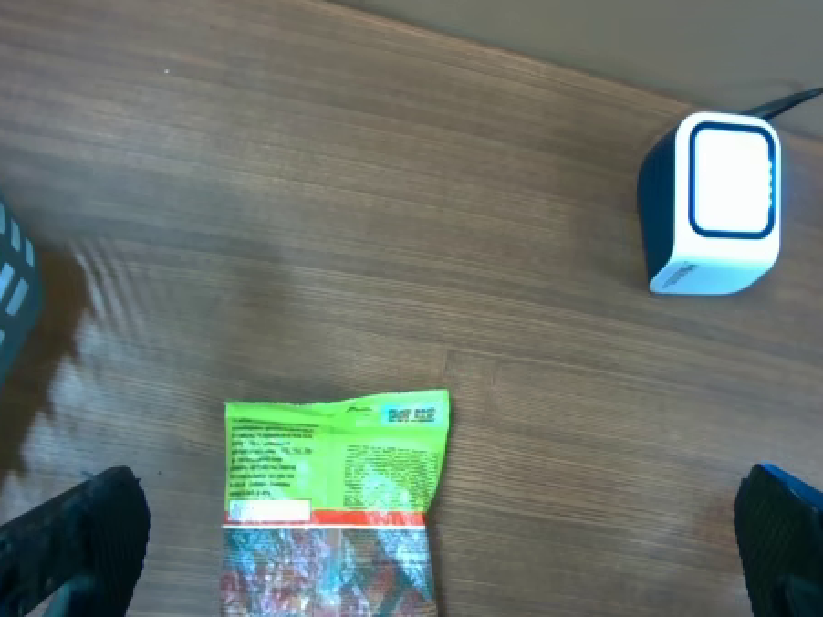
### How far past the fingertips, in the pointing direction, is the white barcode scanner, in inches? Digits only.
13.8

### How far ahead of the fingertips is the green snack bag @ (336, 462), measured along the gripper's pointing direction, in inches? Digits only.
8.2

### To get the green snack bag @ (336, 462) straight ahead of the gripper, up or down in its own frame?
down

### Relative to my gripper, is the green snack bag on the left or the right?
left

